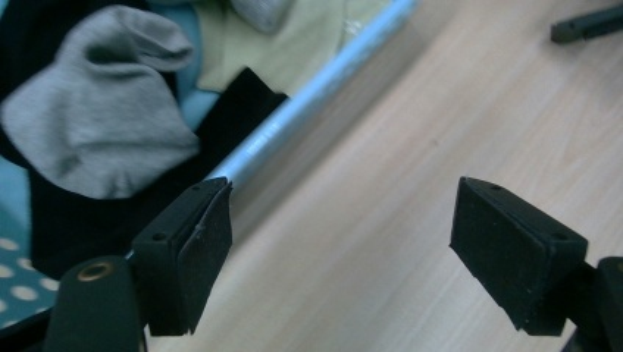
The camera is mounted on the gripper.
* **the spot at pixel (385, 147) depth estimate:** 21.3 cm
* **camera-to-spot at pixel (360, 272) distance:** 20.0 cm
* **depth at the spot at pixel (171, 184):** 17.7 cm
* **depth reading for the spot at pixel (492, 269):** 8.0 cm
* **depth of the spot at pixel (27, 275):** 16.0 cm
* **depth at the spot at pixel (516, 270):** 7.2 cm
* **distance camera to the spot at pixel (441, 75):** 22.5 cm
